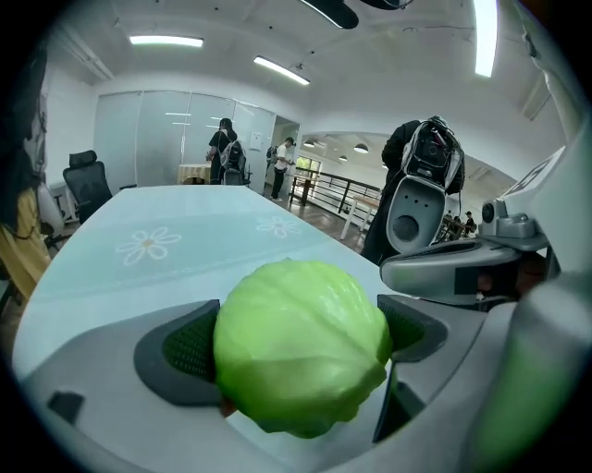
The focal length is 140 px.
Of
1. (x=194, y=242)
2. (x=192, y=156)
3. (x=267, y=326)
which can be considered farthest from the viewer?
(x=192, y=156)

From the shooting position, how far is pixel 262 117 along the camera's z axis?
2.779 meters

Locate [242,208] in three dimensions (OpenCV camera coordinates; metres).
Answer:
(-0.216, -0.112, 0.534)

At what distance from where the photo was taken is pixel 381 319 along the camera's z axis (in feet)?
0.256

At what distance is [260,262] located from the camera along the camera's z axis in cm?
27.8

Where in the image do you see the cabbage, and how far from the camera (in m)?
(300, 356), 0.055 m

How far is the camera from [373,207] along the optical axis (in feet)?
5.707

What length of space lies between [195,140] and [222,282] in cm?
348.3

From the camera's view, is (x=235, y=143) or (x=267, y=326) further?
(x=235, y=143)

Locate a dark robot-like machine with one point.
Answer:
(418, 196)

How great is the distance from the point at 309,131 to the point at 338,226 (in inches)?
116.91

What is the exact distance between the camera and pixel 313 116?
3.243 m

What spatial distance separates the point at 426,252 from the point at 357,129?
3674mm

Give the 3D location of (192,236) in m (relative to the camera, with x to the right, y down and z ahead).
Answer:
(-0.252, 0.002, 0.294)

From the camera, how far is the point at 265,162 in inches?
134.99

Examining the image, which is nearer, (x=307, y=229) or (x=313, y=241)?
(x=313, y=241)

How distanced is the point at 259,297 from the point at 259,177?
3950mm

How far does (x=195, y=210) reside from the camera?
424mm

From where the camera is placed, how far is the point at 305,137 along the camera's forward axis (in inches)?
148.68
